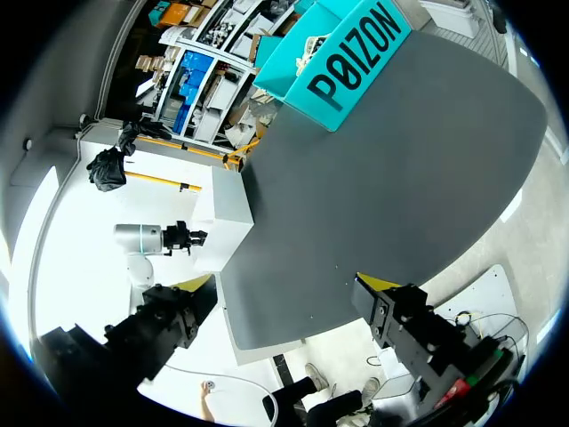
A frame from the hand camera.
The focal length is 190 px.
Operator: Would the spot at pixel (181, 147) be more than 100 cm from the camera in this shot? Answer yes or no.
Robot: yes
Operator: Would the spot at pixel (330, 99) be more than 50 cm from the camera in this shot? Answer yes or no.
Robot: no
Operator: Would the spot at pixel (262, 367) be more than 100 cm from the camera in this shot? Answer yes or no.
Robot: yes
Operator: Would the spot at pixel (318, 342) be more than 200 cm from the camera in this shot? Answer yes or no.
Robot: no
Operator: Would the spot at pixel (196, 139) be more than 350 cm from the camera in this shot? Answer yes or no.
Robot: no
Operator: Would the spot at pixel (246, 80) be more than 300 cm from the camera in this shot? Answer yes or no.
Robot: no
Operator: need distance the spot at pixel (196, 139) to the spot at pixel (330, 99)
Roughly is fine.
Robot: 239 cm
Operator: What depth would a depth sensor at the camera report for the spot at pixel (168, 172)? Roughly is fine.
Robot: 197 cm
